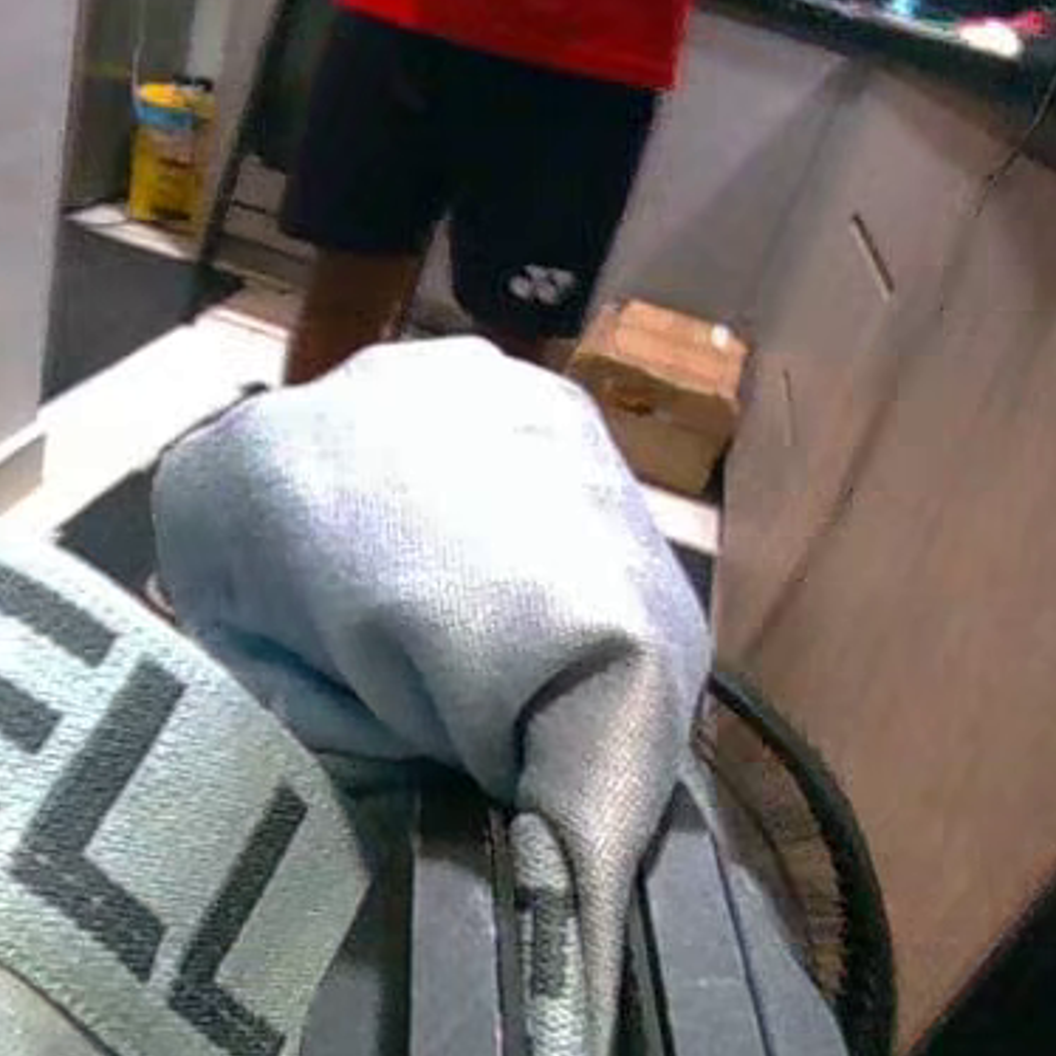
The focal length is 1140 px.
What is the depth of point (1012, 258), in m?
0.94
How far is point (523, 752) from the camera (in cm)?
8.5
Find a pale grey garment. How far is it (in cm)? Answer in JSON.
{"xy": [66, 854], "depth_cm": 8.4}
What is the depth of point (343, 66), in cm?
112.8
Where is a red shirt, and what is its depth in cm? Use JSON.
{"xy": [591, 12], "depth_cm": 102.9}
